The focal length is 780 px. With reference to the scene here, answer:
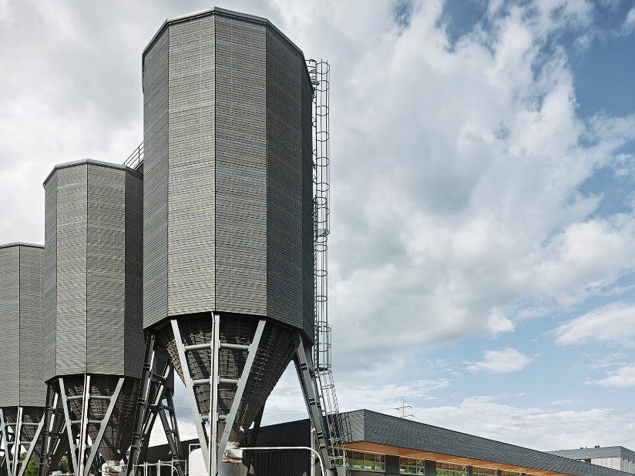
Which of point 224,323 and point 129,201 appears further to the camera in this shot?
point 129,201

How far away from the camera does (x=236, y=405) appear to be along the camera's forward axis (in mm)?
35177

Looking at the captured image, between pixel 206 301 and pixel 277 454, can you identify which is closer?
pixel 206 301

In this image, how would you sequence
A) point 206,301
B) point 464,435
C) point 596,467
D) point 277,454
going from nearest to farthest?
point 206,301, point 277,454, point 464,435, point 596,467

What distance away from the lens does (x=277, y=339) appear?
37.8 meters

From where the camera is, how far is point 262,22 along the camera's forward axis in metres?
39.1

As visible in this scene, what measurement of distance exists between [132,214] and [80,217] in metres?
3.34

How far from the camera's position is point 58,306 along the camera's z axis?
51.2 meters

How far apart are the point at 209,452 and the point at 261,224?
10695mm

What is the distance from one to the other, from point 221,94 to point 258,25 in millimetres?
4151

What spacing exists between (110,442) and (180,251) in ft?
65.1

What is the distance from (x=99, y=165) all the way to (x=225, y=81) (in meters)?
17.9

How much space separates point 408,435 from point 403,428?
69cm

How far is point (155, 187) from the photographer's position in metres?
39.7

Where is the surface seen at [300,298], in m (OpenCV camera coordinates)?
(-0.86, 3.01, 38.87)

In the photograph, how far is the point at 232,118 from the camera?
37.8 meters

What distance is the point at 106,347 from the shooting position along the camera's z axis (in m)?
49.9

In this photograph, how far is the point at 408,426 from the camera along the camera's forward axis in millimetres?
45172

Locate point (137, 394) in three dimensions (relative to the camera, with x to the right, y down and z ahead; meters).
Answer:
(-11.69, 10.18, 50.78)

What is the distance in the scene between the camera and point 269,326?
37.3 metres

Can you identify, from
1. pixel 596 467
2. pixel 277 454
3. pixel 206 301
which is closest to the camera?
pixel 206 301

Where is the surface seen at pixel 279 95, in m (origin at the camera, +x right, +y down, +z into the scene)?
(-1.93, -7.19, 39.56)

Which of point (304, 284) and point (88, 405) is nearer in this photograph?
point (304, 284)
